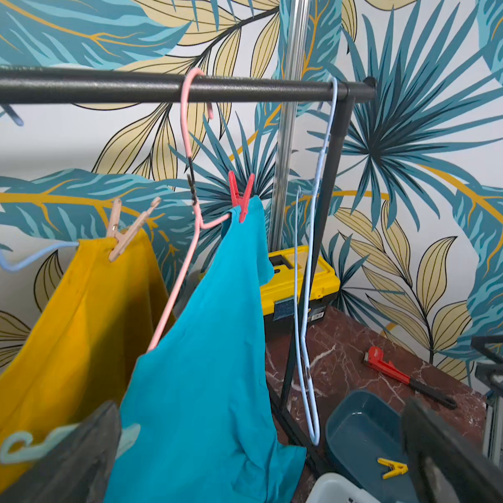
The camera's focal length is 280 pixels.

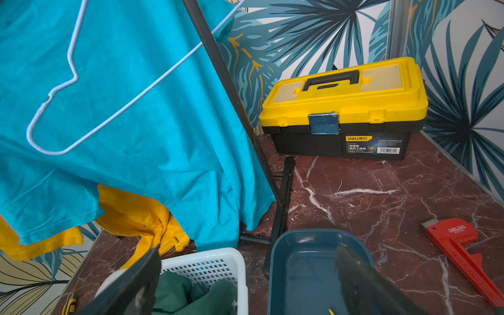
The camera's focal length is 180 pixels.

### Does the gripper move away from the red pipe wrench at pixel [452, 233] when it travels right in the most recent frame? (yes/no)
No

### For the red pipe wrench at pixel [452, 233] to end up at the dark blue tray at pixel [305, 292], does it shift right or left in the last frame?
left

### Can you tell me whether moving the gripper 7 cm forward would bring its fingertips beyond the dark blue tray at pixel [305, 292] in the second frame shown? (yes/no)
No

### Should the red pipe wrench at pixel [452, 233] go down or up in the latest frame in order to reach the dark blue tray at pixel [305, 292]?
down

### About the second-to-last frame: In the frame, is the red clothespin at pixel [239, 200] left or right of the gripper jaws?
left

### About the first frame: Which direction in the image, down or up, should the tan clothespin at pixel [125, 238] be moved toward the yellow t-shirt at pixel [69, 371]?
down

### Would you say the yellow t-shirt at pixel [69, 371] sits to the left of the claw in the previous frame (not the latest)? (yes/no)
Yes

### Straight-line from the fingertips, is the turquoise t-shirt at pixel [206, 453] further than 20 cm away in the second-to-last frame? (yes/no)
Yes

